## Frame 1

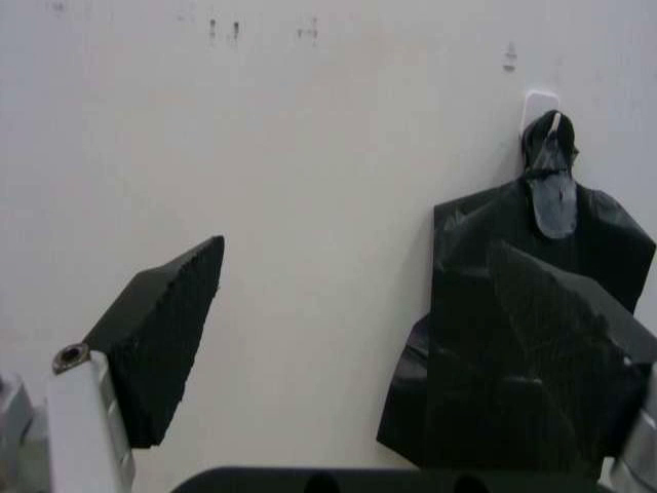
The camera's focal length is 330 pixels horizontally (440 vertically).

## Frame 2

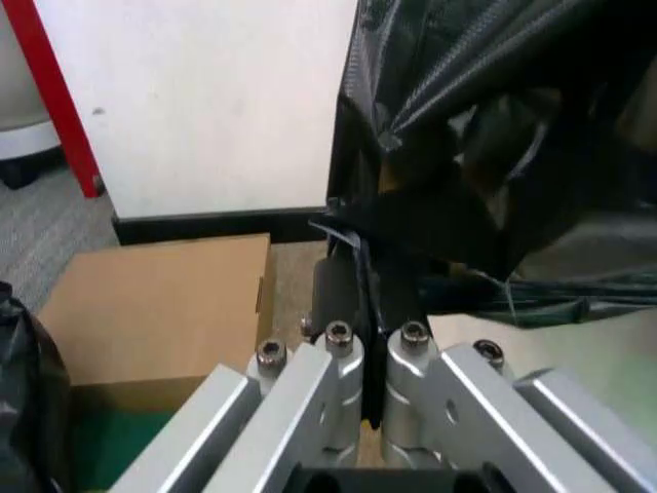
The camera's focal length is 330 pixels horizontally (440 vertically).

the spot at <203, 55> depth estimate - 42cm
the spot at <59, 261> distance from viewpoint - 56cm
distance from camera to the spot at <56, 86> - 51cm
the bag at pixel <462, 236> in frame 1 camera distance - 43cm
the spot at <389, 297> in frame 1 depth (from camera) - 47cm
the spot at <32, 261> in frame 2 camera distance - 57cm
